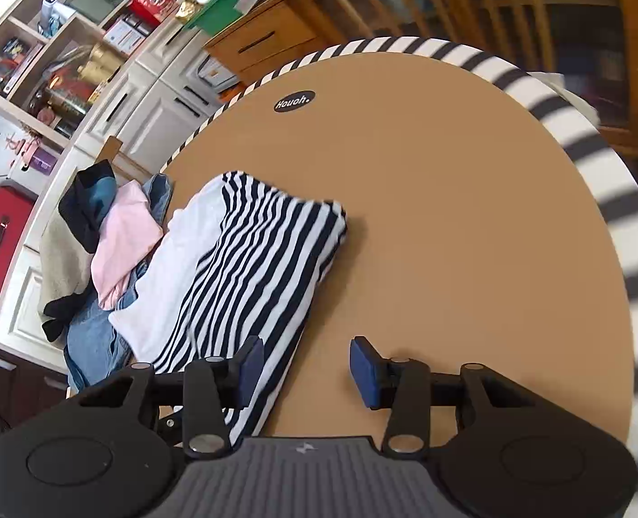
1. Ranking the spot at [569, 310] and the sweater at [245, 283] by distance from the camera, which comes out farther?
The sweater at [245, 283]
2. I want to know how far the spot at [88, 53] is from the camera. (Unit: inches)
38.3 inches
